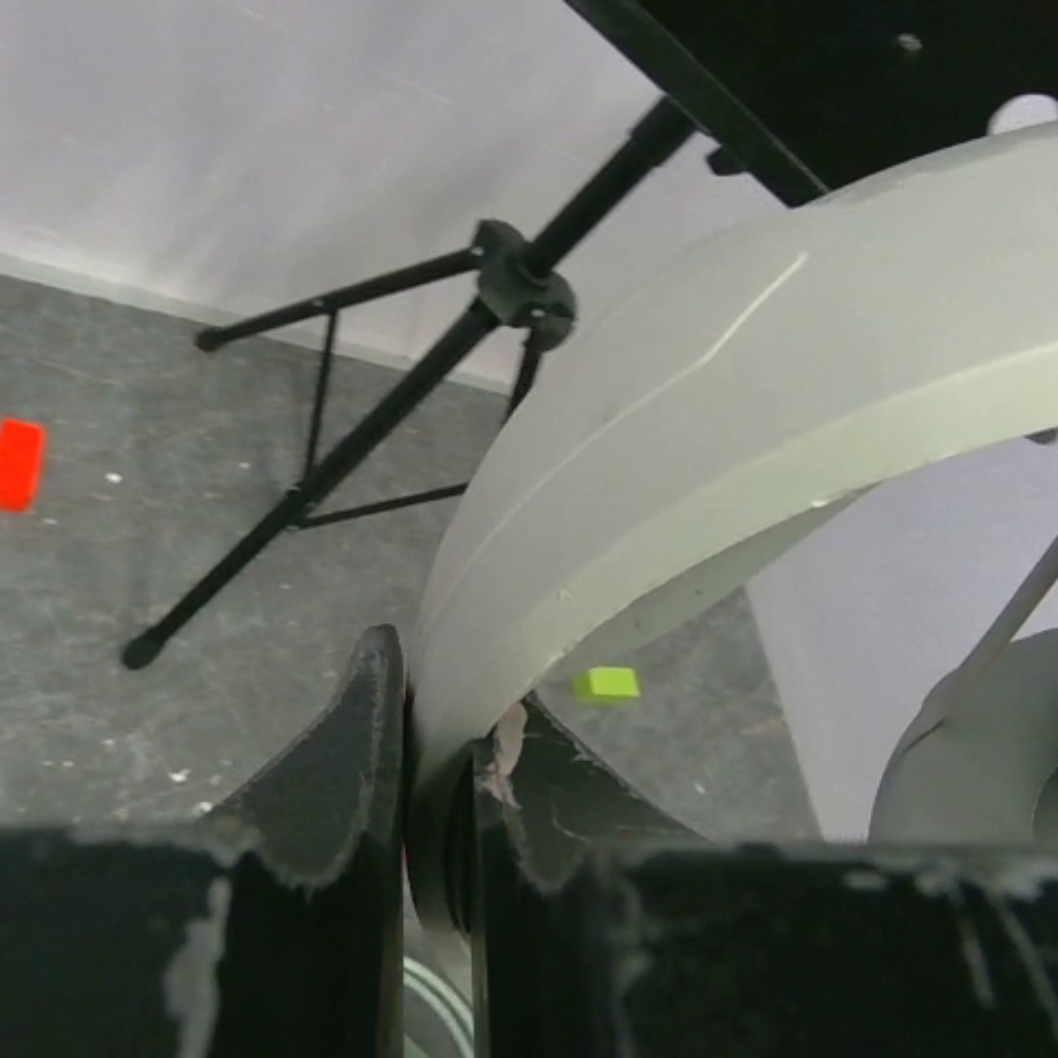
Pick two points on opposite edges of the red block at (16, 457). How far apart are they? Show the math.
True size ≈ 5.6 cm
Opposite edges: (6, 510), (23, 421)
Size in the image = √((23 − 6)² + (510 − 421)²) = 91 px
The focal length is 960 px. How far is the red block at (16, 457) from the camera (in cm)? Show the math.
Distance from the camera = focal length × true size ÷ size in the image = 960 × 5.6 ÷ 91 = 59.1 cm
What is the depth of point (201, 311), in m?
0.742
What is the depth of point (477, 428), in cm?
85.9
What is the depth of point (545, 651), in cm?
9.1
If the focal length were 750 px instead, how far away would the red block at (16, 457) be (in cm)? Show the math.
Distance from the camera = focal length × true size ÷ size in the image = 750 × 5.6 ÷ 91 = 46.2 cm
